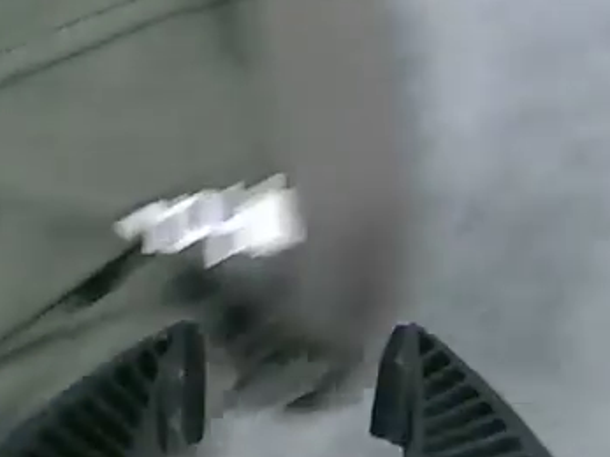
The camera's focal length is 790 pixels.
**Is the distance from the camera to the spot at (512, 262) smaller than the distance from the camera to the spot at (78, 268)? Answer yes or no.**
no

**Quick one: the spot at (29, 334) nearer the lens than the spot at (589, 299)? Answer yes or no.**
yes

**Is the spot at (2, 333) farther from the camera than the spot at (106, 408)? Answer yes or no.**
yes

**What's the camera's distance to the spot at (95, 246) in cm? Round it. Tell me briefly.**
Depth: 21 cm.

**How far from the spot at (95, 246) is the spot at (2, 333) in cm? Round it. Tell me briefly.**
Close to 3 cm.

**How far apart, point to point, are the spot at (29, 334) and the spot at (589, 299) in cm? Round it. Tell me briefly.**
Best guess: 20 cm.

